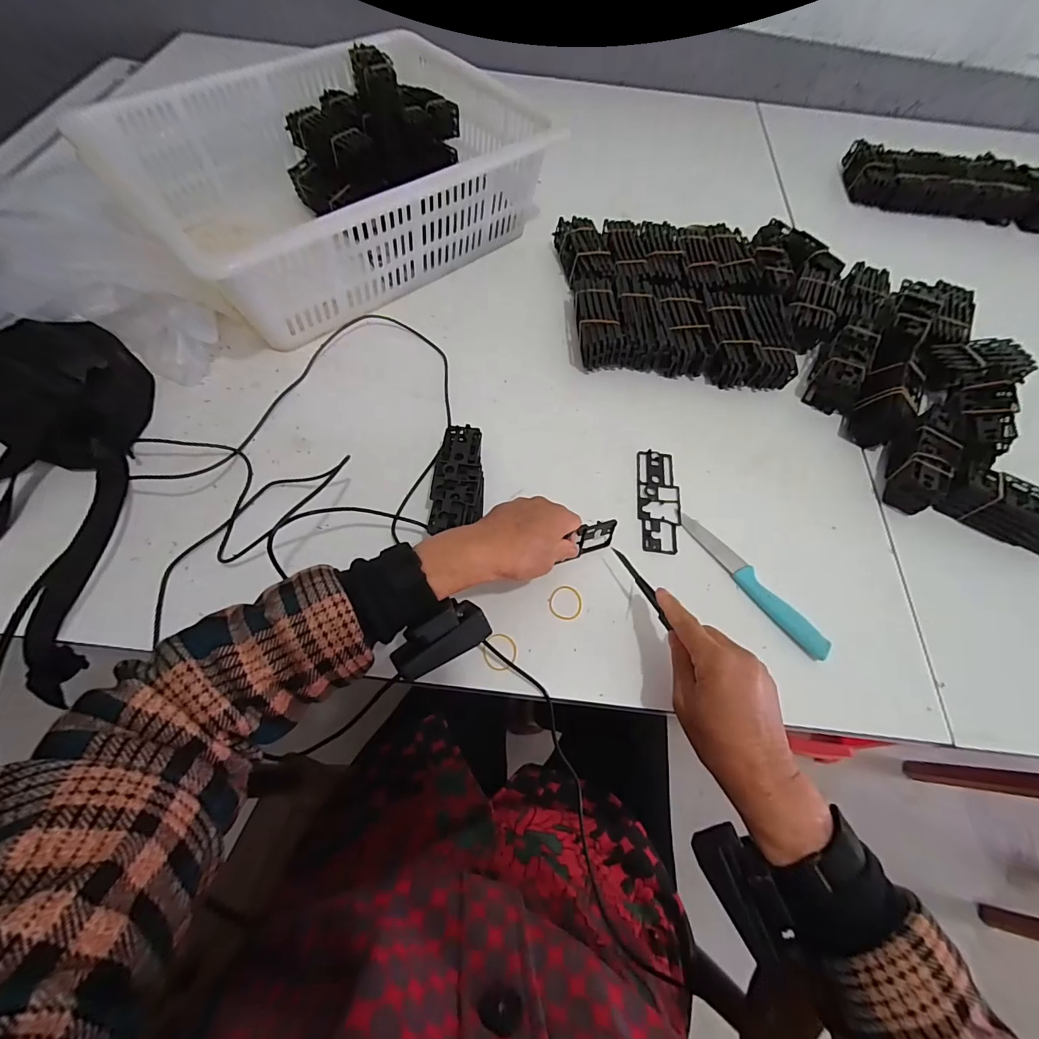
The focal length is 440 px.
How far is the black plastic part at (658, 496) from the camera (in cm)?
46.8
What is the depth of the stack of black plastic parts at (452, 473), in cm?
44.7
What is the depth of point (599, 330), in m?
0.538
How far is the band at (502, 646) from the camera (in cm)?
39.0
